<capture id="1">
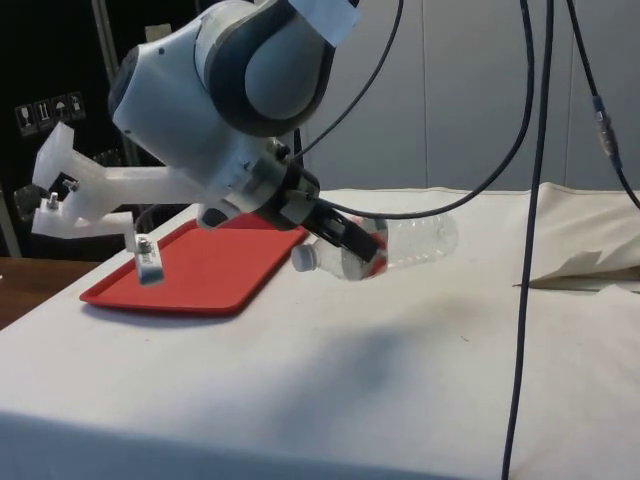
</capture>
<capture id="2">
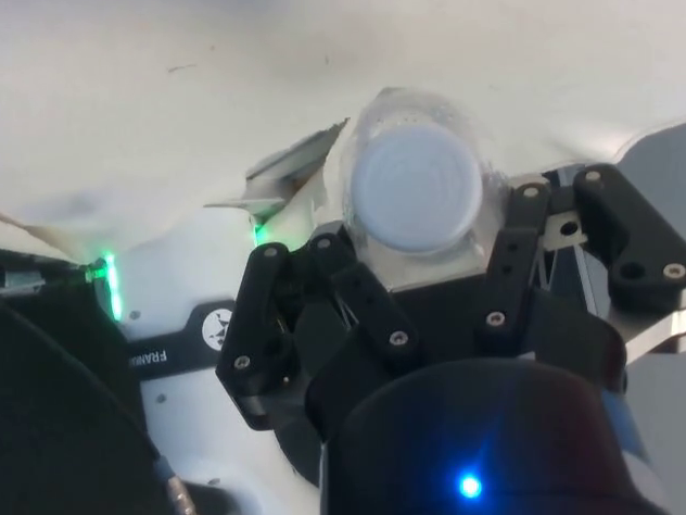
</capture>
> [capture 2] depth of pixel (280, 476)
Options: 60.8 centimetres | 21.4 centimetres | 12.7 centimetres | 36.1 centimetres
60.8 centimetres
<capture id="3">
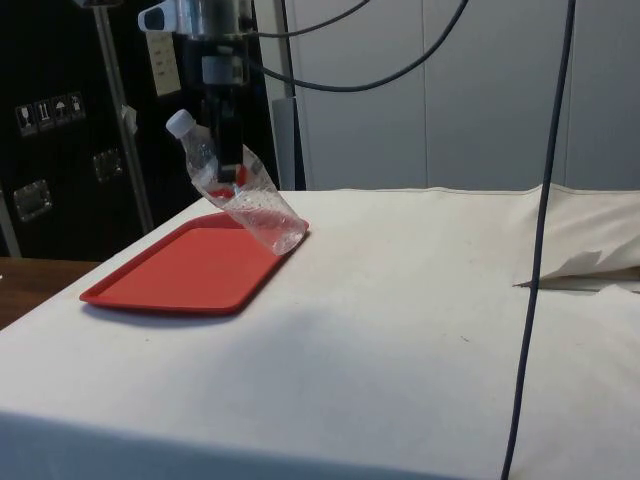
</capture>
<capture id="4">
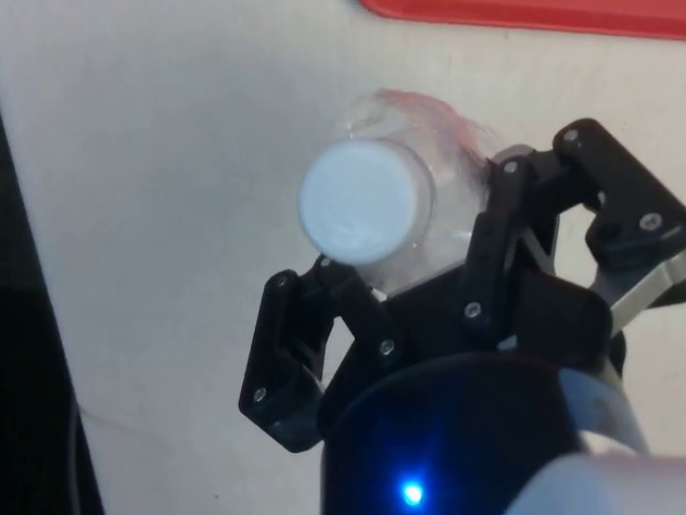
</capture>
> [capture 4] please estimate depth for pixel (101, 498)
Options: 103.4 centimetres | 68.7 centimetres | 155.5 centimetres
68.7 centimetres
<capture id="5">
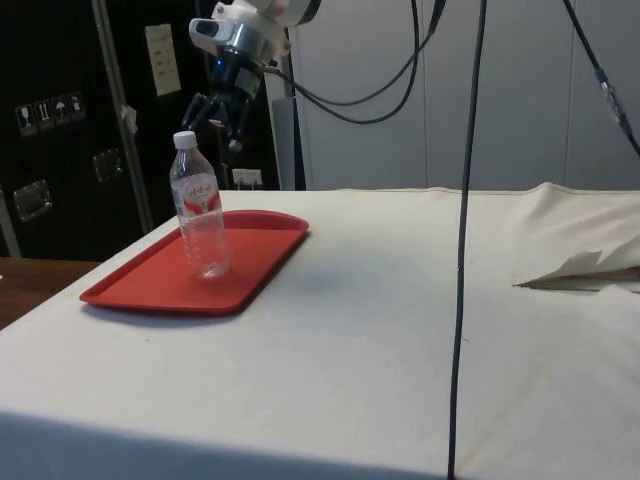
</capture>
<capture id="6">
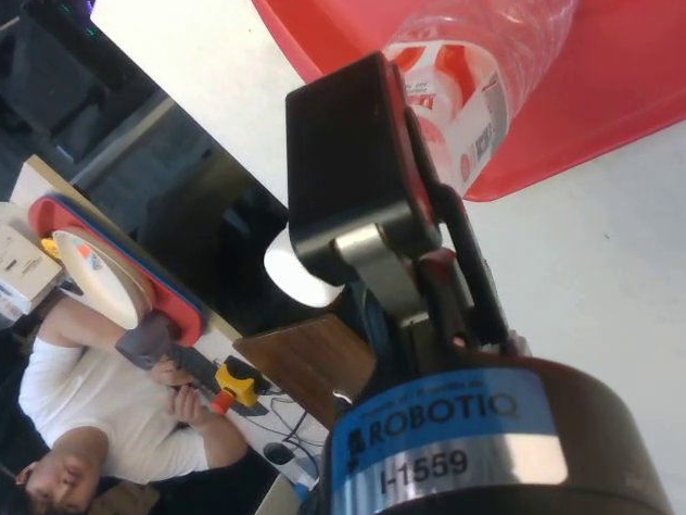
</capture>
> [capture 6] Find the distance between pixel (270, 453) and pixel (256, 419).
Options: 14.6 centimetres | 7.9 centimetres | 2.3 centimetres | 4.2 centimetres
14.6 centimetres
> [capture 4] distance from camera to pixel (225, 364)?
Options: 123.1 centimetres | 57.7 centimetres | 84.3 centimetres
57.7 centimetres
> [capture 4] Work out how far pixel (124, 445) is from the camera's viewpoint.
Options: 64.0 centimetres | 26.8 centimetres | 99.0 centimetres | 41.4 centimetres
64.0 centimetres
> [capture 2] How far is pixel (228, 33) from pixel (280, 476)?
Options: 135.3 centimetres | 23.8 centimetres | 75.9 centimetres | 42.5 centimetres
42.5 centimetres
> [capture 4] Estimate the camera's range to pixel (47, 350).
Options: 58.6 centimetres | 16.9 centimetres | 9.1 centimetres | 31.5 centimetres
58.6 centimetres
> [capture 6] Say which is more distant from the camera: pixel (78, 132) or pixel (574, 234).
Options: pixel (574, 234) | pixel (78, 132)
pixel (78, 132)
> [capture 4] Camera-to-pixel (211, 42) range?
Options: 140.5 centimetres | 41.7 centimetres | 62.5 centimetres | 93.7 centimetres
41.7 centimetres
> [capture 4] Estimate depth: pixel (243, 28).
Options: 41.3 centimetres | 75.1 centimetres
41.3 centimetres
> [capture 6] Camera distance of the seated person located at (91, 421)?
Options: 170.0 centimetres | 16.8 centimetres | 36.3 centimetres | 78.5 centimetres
170.0 centimetres
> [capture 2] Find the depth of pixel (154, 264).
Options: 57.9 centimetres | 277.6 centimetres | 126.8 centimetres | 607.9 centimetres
57.9 centimetres
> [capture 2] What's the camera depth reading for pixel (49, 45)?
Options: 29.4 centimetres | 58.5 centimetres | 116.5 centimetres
29.4 centimetres
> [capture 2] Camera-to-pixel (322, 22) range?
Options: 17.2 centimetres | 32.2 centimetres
32.2 centimetres
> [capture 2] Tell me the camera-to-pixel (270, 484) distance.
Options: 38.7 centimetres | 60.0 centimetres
60.0 centimetres
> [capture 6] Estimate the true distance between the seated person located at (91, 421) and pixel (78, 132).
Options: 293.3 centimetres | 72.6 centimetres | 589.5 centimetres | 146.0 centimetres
72.6 centimetres
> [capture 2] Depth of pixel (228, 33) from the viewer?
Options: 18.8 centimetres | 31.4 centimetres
31.4 centimetres
